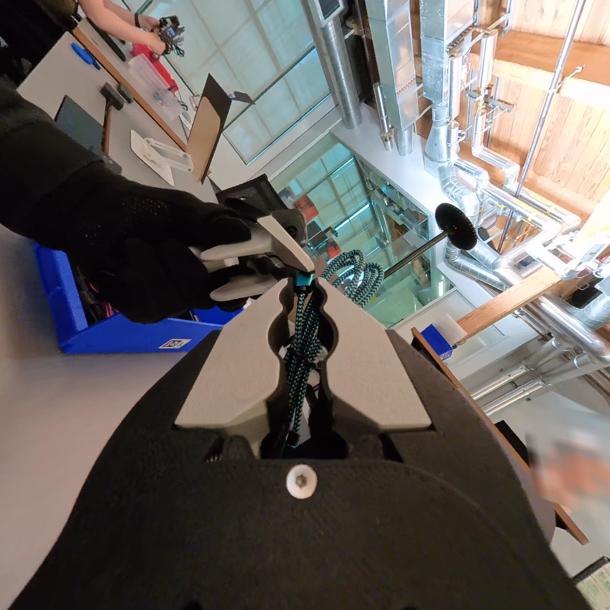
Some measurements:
[INFO] deeper of the surface at 436,349 and the surface at 20,184: surface at 436,349
[INFO] the surface at 425,217 depth value (m): 4.08
[INFO] the surface at 130,131 camera distance (m): 0.96
